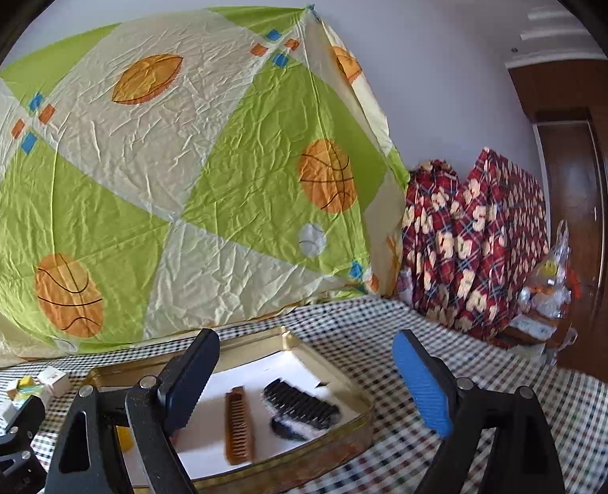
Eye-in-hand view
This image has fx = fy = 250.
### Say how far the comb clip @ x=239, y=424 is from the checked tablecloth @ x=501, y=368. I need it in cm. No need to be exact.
30 cm.

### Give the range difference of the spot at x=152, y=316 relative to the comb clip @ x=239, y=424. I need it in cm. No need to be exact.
18 cm.

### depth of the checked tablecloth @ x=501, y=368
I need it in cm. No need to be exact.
20 cm.

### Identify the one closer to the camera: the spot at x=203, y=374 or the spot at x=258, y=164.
The spot at x=203, y=374.

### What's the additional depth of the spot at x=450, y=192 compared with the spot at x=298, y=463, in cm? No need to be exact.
51 cm.

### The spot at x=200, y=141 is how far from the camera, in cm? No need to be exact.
38 cm.

